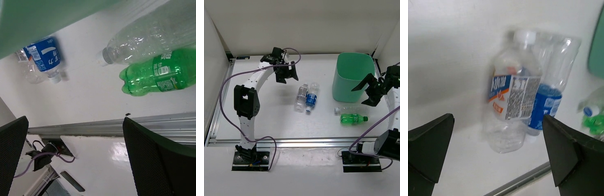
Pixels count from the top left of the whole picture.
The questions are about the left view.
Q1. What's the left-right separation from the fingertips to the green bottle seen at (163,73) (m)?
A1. right by 0.124 m

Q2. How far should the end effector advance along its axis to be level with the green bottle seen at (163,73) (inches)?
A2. approximately 3.7 in

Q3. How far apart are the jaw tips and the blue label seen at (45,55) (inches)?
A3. approximately 10.8 in

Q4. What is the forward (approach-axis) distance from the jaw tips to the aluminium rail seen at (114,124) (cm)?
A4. approximately 15.0 cm

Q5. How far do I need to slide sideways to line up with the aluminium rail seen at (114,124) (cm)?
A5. right by 9.7 cm

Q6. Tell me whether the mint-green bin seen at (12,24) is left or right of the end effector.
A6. left

